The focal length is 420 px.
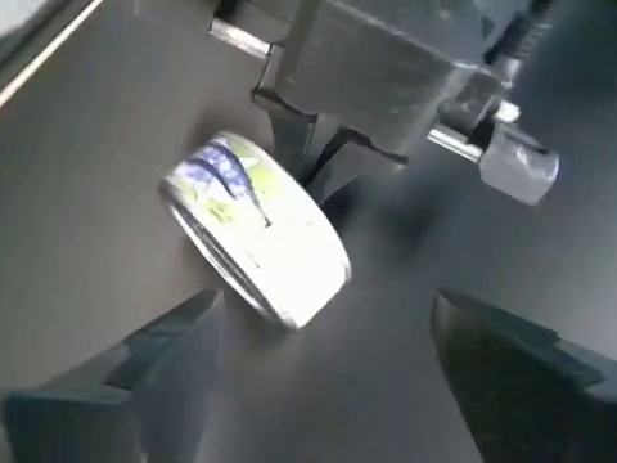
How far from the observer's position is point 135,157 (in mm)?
229

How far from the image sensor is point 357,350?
0.708 ft

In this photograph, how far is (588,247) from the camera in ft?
0.851

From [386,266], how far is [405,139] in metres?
0.121

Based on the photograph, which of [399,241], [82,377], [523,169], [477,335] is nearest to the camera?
[82,377]

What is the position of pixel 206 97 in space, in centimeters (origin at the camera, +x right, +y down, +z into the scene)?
(-6.2, -8.1, 24.8)

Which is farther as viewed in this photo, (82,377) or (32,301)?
(32,301)

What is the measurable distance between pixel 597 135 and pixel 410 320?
192 mm

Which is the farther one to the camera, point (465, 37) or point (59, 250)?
point (59, 250)

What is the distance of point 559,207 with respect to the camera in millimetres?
265

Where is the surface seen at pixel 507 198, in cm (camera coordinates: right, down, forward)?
(12.2, -2.0, 26.1)

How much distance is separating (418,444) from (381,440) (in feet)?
0.062

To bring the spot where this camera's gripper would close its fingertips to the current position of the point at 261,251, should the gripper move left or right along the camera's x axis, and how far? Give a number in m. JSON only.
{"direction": "left", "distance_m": 0.022}

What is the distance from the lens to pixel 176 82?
0.248 meters

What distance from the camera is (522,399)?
7.1cm

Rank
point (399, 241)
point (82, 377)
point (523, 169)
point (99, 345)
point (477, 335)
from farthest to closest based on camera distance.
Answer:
1. point (399, 241)
2. point (99, 345)
3. point (523, 169)
4. point (477, 335)
5. point (82, 377)

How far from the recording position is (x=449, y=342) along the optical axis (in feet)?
0.313

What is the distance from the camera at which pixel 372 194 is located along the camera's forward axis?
24.6cm

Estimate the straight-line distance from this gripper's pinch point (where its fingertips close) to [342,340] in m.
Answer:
0.113

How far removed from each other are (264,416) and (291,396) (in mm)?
16

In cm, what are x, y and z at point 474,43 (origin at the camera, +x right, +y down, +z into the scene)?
(4.5, -5.1, 11.4)

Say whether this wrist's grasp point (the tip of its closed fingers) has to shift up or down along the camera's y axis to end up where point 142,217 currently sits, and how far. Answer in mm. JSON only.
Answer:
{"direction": "up", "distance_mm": 26}

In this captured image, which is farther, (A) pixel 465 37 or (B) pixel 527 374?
(A) pixel 465 37

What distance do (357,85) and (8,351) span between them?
19.6 centimetres

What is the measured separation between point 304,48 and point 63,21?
8.57 inches

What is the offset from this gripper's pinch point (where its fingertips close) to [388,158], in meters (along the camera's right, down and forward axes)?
(0.027, -0.048, 0.065)

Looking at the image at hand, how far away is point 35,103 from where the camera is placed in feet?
0.751
